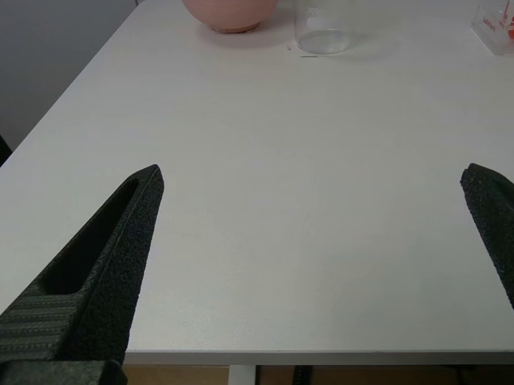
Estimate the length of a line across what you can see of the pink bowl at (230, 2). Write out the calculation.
True size ~ 11.7 cm
Edges: (184, 5), (276, 5)
Size in pixels = 276 - 184 = 92 px
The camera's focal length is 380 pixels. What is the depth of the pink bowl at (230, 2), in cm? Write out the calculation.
Distance = focal length * true size / size in pixels = 380 * 11.7 / 92 = 48.3 cm
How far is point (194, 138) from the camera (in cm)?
35.1
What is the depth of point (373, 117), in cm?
36.0
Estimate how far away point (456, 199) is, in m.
0.283
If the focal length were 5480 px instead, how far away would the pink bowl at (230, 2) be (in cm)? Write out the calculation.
Distance = focal length * true size / size in pixels = 5480 * 11.7 / 92 = 696.9 cm
